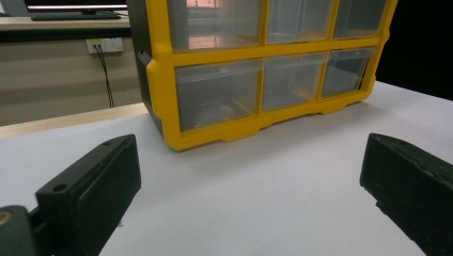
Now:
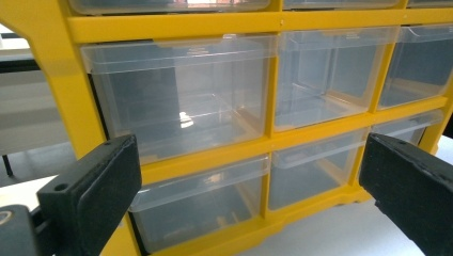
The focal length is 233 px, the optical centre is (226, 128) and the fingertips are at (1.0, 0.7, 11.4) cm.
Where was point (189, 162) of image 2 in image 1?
[211, 54]
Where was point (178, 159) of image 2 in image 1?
[204, 51]
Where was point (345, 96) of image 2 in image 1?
[311, 33]
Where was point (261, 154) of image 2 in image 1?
[257, 57]
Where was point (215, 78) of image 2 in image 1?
out of view
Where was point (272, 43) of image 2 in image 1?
out of view
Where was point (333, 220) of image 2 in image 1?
[305, 124]
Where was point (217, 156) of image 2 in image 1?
[229, 52]
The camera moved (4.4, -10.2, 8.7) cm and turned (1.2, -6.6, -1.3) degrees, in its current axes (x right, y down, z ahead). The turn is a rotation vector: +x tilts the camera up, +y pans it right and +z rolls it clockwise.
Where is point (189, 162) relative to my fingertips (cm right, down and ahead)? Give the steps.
Same point in image 1: (211, 54)
Lens distortion: small
Corrected for the turn = (211, 54) rotated by (-1.2, 6.6, 1.3) degrees = (239, 59)
Shift in y = 59 − 162 = -103 px
Pixels from centre = 59 − 128 = -69 px
Depth = (focal length × move down − pixels from centre × move ahead) ÷ shift = (233 × (-10.2) − (-69) × 8.7) ÷ (-103) = (-2376.6 − (-600.3)) ÷ (-103) = -1776.3 ÷ (-103) = 17.2 cm
Right of the camera = (x − centre x) × depth ÷ focal length = (189 − 226) × 17.2 ÷ 233 = -2.7 cm
Down from the camera = (y − centre y) × depth ÷ focal length = (162 − 128) × 17.2 ÷ 233 = 2.5 cm
From the fingertips = (right, down, depth) − fingertips = (-2.7, 2.5, 17.2) − (1.0, 0.7, 11.4) = (-3.7, 1.8, 5.8) cm
Between the fingers? no
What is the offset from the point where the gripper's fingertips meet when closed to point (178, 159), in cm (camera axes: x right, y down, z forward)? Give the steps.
Same point in image 1: (204, 51)
Lens distortion: small
Corrected for the turn = (204, 51) rotated by (-1.2, 6.6, 1.3) degrees = (233, 56)
Shift in y = 56 − 159 = -103 px
Pixels from centre = 56 − 128 = -72 px
Depth = (focal length × move down − pixels from centre × move ahead) ÷ shift = (233 × (-10.2) − (-72) × 8.7) ÷ (-103) = (-2376.6 − (-626.4)) ÷ (-103) = -1750.2 ÷ (-103) = 17.0 cm
Right of the camera = (x − centre x) × depth ÷ focal length = (178 − 226) × 17.0 ÷ 233 = -3.5 cm
Down from the camera = (y − centre y) × depth ÷ focal length = (159 − 128) × 17.0 ÷ 233 = 2.3 cm
From the fingertips = (right, down, depth) − fingertips = (-3.5, 2.3, 17.0) − (1.0, 0.7, 11.4) = (-4.5, 1.6, 5.6) cm
Between the fingers? no
